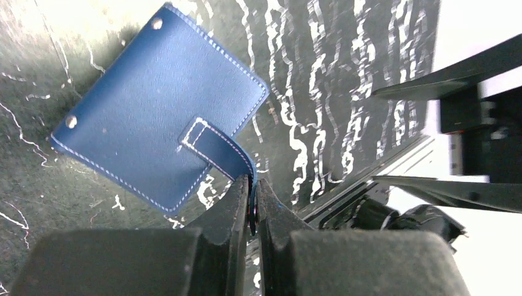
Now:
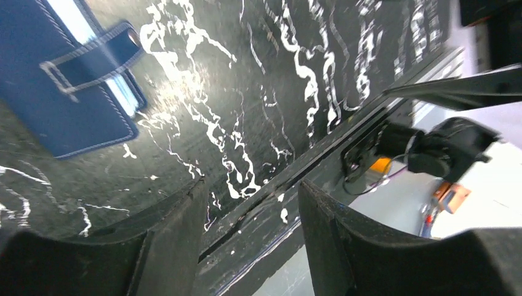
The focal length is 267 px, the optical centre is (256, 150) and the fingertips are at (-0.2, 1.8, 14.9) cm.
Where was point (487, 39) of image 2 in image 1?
[460, 148]
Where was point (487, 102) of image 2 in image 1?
[461, 204]
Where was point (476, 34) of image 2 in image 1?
[452, 142]
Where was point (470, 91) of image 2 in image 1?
[448, 193]
